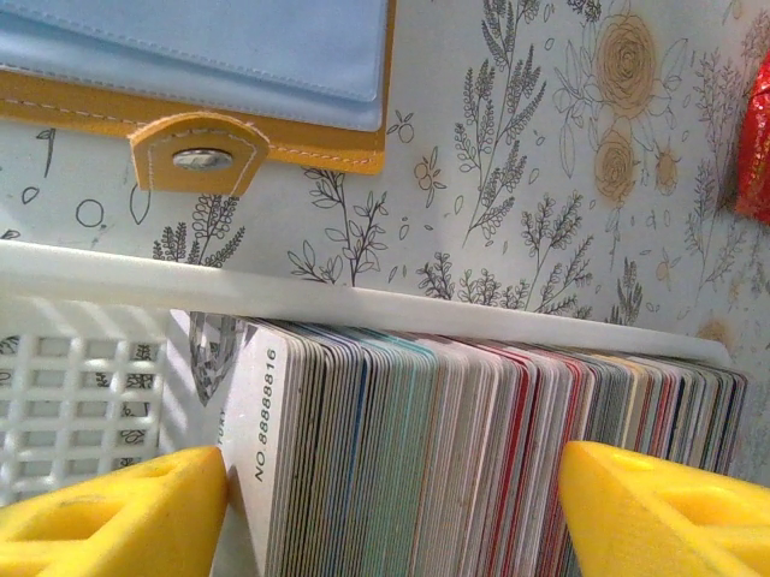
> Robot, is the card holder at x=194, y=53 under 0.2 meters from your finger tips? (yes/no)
yes
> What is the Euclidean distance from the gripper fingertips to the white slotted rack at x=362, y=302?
1.4 inches away.
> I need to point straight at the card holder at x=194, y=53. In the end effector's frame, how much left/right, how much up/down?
Move the gripper 1.8 inches to the left and 3.0 inches up.
